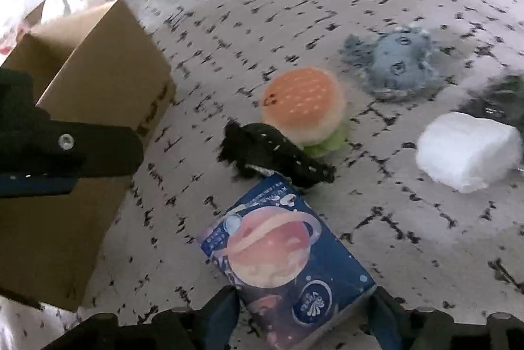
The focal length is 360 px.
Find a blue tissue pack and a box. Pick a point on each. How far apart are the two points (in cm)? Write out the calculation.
Blue tissue pack: pixel (295, 277), depth ≈ 12.7 cm
Box: pixel (96, 68), depth ≈ 18.0 cm
Offset in the image plane ≈ 16.7 cm
Depth offset = 18.0 − 12.7 = 5.3 cm
Straight-line distance = √(offset in the image plane² + depth offset²) = √(16.7² + 5.3²) = 17.5 cm
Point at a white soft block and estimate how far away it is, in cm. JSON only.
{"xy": [465, 152], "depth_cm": 14.6}
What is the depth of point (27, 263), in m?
0.154
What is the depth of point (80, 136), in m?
0.089
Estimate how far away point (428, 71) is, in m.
0.203
